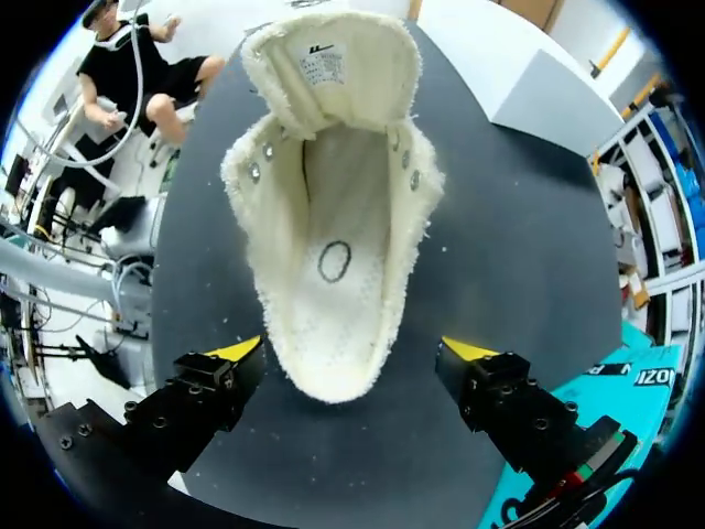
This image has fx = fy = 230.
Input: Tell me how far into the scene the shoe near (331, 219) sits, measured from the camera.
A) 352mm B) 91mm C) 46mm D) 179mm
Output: D
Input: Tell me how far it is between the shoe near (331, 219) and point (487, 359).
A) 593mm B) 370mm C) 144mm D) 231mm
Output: C
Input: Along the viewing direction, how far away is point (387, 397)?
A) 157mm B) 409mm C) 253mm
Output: A
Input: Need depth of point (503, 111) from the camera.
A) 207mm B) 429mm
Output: A
